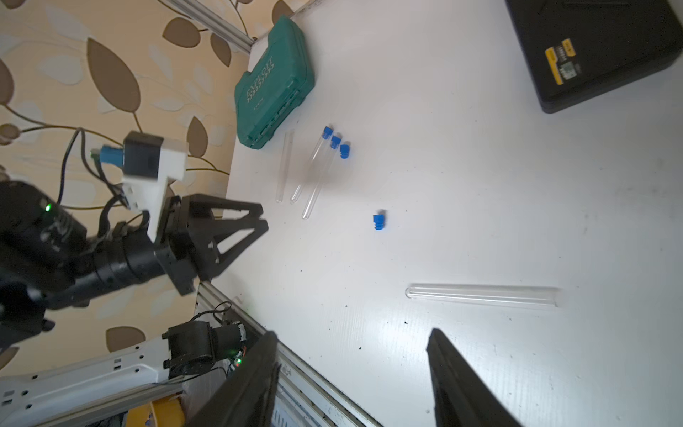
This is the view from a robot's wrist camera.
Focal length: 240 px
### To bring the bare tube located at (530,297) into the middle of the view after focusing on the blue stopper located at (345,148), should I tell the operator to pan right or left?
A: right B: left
A

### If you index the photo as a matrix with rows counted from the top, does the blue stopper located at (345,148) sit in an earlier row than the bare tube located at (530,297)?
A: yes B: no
A

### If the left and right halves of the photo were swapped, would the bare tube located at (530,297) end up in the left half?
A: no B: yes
B

